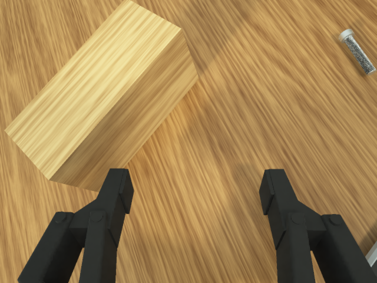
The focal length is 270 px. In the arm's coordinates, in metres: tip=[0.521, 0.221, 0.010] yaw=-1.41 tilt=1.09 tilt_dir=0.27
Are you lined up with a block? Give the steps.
Block: pixel (106, 98)
Going straight down, the gripper lands at: (203, 186)
Error right in the image ≈ -0.039 m
Error up in the image ≈ 0.036 m
Image right, in the arm's axes = (cos(yaw), sin(yaw)) = (cos(-1.41), sin(-1.41)) = (0.160, -0.987)
Image up, in the arm's axes = (-sin(yaw), cos(yaw)) = (0.987, 0.160)
Move = error right * image right + error up * image up = -0.039 * (0.160, -0.987) + 0.036 * (0.987, 0.160) = (0.029, 0.044) m
New position = tip + move = (0.521, 0.221) + (0.029, 0.044) = (0.550, 0.265) m
Length of the move = sqrt(0.029^2 + 0.044^2) = 0.053 m
Lined up (within 0.02 m)? 0.053 >= 0.02, so no
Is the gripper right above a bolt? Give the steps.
Bolt: pixel (357, 50)
Going straight down, the gripper lands at: (203, 186)
Error right in the image ≈ 0.091 m
Error up in the image ≈ 0.073 m
Image right, in the arm's axes = (cos(yaw), sin(yaw)) = (cos(-1.41), sin(-1.41)) = (0.160, -0.987)
Image up, in the arm's axes = (-sin(yaw), cos(yaw)) = (0.987, 0.160)
Move = error right * image right + error up * image up = 0.091 * (0.160, -0.987) + 0.073 * (0.987, 0.160) = (0.087, -0.078) m
New position = tip + move = (0.521, 0.221) + (0.087, -0.078) = (0.608, 0.143) m
Length of the move = sqrt(0.087^2 + (-0.078)^2) = 0.117 m
Lined up (within 0.02 m)? 0.117 >= 0.02, so no
